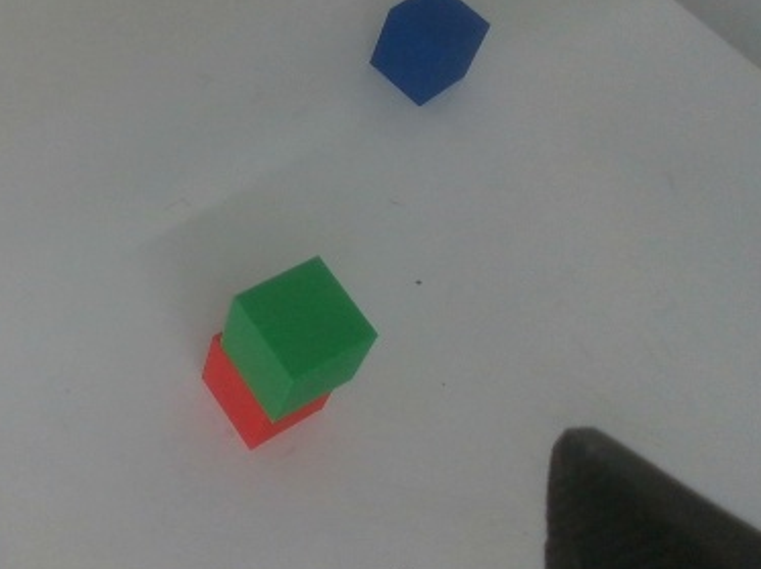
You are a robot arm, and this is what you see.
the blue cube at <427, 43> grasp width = 2.7 in
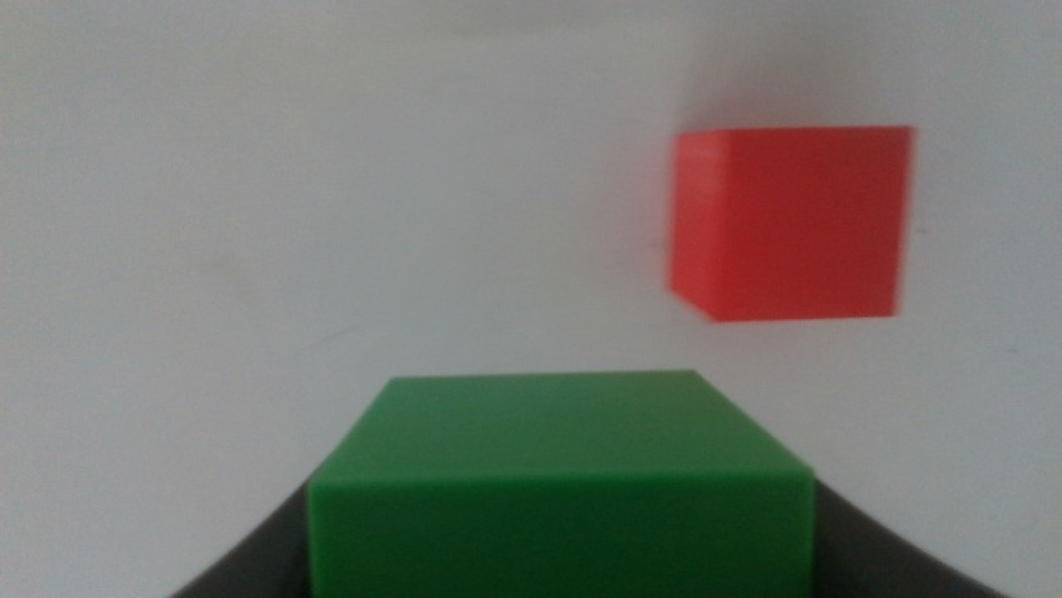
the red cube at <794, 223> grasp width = 2.4 in
